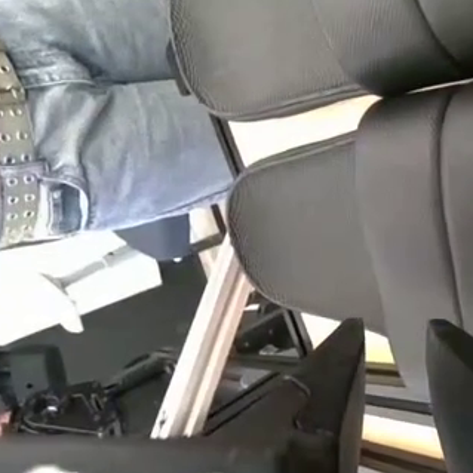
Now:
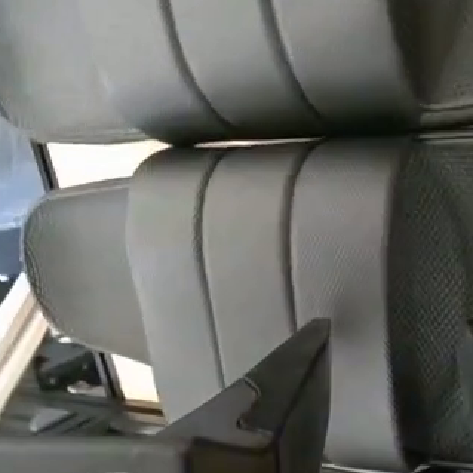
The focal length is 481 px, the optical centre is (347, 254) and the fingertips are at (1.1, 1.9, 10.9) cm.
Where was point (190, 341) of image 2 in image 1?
[422, 292]
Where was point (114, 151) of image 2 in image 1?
[300, 120]
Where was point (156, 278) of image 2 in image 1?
[388, 230]
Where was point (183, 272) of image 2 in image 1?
[418, 220]
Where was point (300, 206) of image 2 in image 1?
out of view
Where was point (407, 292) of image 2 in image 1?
out of view
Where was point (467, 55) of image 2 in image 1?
out of view
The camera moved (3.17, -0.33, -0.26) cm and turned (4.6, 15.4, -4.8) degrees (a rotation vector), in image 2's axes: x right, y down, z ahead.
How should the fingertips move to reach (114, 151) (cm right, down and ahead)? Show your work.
Match in image 1: (300, 120)
Lens distortion: small
Corrected for the turn = (300, 120) rotated by (-4.6, -15.4, 4.8) degrees = (176, 145)
Shift in x = 176 - 114 = 62 px
Pixels from centre = 176 - 347 = -171 px
Depth = (focal length · move right - pixels from centre · move ahead) / shift = (481 · 3.17 - (-171) · (-0.26)) / 62 = (1524.77 - 44.46) / 62 = 1480.31 / 62 = 23.9 cm
Right of the camera = (x - centre x) · depth / focal length = (114 - 347) · 23.9 / 481 = -11.6 cm
Down from the camera = (y - centre y) · depth / focal length = (151 - 254) · 23.9 / 481 = -5.1 cm
Offset = (right, down, depth) - fingertips = (-11.6, -5.1, 23.9) - (1.1, 1.9, 10.9) = (-12.7, -7.0, 13.0) cm
If I closed now, would that point be between the fingertips? no
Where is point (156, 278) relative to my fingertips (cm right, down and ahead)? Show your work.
Match in image 1: (388, 230)
Lens distortion: small
Corrected for the turn = (388, 230) rotated by (-4.6, -15.4, 4.8) degrees = (258, 267)
Shift in x = 258 - 156 = 102 px
Pixels from centre = 258 - 347 = -89 px
Depth = (focal length · move right - pixels from centre · move ahead) / shift = (481 · 3.17 - (-89) · (-0.26)) / 102 = (1524.77 - 23.14) / 102 = 1501.63 / 102 = 14.7 cm
Right of the camera = (x - centre x) · depth / focal length = (156 - 347) · 14.7 / 481 = -5.8 cm
Down from the camera = (y - centre y) · depth / focal length = (278 - 254) · 14.7 / 481 = 0.7 cm
Offset = (right, down, depth) - fingertips = (-5.8, 0.7, 14.7) - (1.1, 1.9, 10.9) = (-6.9, -1.2, 3.8) cm
If I closed now, would that point be between the fingertips? no
